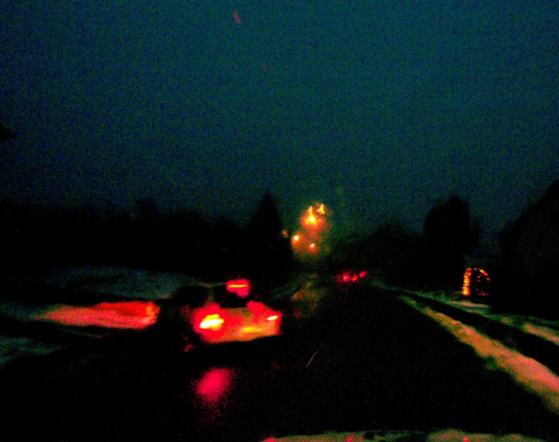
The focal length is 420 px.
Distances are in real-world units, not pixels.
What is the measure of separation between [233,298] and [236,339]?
76 cm

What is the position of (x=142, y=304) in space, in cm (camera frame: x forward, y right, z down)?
(1513, -425, 278)

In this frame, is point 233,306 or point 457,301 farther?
point 457,301

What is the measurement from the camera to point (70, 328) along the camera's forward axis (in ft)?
39.3

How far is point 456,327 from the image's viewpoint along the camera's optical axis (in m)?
10.1

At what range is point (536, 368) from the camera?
5.25 m

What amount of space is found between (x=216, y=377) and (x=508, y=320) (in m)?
8.70

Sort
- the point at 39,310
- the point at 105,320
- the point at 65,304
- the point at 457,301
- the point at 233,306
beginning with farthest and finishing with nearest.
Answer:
the point at 457,301 > the point at 65,304 > the point at 39,310 > the point at 105,320 > the point at 233,306

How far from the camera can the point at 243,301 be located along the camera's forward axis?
8.43 meters

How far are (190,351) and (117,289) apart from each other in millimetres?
10353

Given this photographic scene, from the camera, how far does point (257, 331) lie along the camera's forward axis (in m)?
8.38

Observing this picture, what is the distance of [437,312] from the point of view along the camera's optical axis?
44.0 feet

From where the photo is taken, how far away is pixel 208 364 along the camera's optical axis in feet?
25.8

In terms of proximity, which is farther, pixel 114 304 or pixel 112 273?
pixel 112 273

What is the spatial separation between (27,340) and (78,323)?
3865 millimetres

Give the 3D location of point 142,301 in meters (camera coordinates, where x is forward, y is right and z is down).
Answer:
(15.29, -4.30, 2.70)

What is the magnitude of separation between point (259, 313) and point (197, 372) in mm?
1692

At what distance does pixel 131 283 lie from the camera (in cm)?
1924

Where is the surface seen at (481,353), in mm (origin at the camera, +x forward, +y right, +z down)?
(7058, 3791, 2457)

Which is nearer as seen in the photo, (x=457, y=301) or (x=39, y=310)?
(x=39, y=310)

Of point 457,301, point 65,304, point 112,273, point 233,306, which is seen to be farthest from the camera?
point 112,273

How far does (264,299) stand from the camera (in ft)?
27.8

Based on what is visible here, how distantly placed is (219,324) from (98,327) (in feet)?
19.5
